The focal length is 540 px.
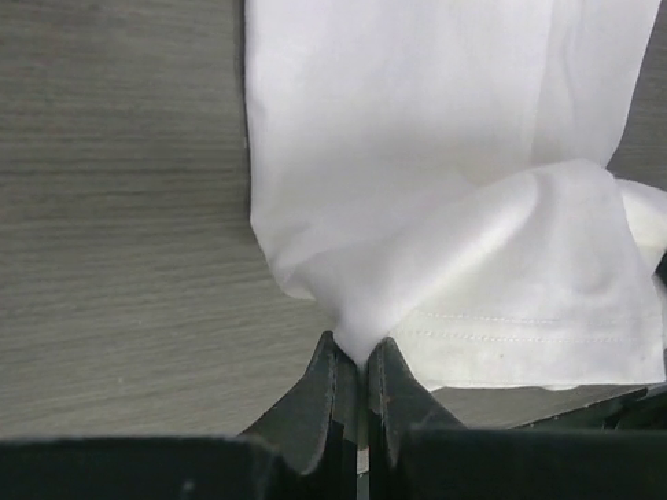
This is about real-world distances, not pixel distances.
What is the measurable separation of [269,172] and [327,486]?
0.169 metres

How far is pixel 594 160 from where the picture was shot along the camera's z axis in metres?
0.276

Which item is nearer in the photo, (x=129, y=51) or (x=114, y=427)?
(x=129, y=51)

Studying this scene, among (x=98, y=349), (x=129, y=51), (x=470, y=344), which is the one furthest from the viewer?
(x=98, y=349)

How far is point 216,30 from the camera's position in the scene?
7.21 inches

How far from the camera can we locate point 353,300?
14.0 cm

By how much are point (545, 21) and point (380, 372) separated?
198mm

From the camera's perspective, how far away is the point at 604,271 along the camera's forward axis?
172mm

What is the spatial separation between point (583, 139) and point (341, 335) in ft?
0.659

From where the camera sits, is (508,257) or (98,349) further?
(98,349)

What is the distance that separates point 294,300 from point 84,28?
122mm

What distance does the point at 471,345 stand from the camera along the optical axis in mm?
154

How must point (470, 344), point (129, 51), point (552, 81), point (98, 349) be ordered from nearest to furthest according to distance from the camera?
point (470, 344)
point (129, 51)
point (98, 349)
point (552, 81)

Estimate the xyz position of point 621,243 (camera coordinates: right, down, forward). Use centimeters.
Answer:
(9.9, -0.2, 17.8)

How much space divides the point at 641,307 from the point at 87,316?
19.3cm

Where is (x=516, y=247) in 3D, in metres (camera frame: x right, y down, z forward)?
(0.057, -0.001, 0.165)

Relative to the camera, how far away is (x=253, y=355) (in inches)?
9.13

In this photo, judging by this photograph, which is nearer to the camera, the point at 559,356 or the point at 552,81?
the point at 559,356

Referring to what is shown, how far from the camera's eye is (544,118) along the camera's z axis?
251 mm

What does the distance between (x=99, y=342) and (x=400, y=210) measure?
123 mm

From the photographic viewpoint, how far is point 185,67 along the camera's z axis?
0.183 metres

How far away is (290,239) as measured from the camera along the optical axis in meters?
0.206

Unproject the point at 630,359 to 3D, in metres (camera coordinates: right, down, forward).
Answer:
(0.097, 0.036, 0.168)
